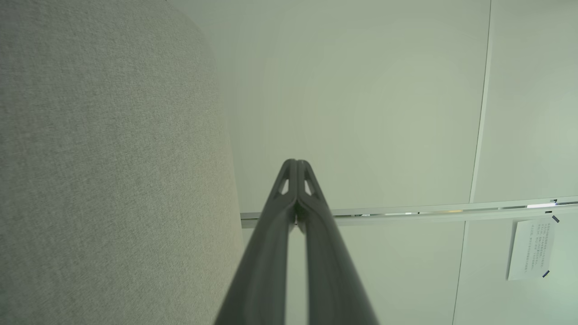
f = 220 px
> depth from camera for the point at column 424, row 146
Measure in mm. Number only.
878
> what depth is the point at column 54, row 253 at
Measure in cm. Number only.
15
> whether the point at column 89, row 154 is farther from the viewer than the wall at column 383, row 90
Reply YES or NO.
NO
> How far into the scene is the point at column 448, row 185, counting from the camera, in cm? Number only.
91
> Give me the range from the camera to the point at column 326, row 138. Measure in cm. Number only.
88
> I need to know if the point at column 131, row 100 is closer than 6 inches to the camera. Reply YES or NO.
NO
